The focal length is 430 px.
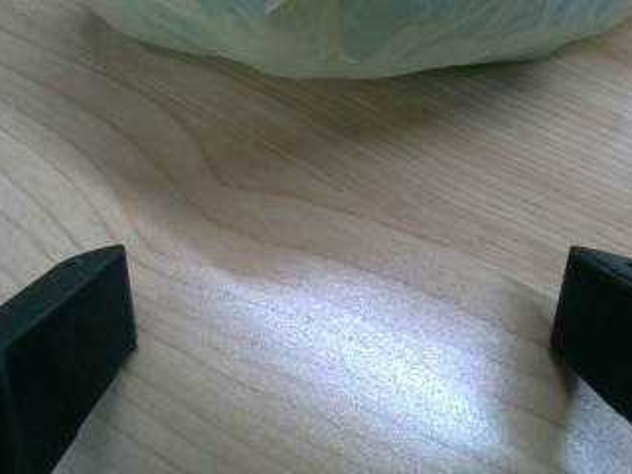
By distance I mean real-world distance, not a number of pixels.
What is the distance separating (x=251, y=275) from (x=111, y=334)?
36 millimetres

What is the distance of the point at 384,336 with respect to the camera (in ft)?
0.33

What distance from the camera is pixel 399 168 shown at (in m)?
0.12

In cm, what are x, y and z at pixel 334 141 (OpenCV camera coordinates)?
(0.5, -2.8, 12.4)

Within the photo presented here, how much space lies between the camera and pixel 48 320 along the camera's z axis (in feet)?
0.20

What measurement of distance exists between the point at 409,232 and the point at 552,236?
0.121 ft

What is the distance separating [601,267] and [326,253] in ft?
0.19

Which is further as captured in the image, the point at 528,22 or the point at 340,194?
the point at 340,194

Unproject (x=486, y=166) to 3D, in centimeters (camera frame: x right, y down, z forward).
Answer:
(4.8, -2.0, 12.1)

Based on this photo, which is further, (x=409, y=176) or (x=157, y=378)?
(x=409, y=176)

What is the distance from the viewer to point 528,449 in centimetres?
9.1

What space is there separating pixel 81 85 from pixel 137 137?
0.03 metres

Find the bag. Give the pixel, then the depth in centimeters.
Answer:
[360,34], 8.9 centimeters

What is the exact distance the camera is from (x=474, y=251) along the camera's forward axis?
11.0 centimetres

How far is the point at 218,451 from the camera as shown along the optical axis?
0.09m

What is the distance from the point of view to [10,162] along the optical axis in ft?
0.39

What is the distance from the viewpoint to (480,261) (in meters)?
0.11

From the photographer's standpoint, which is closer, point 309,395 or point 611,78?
point 309,395
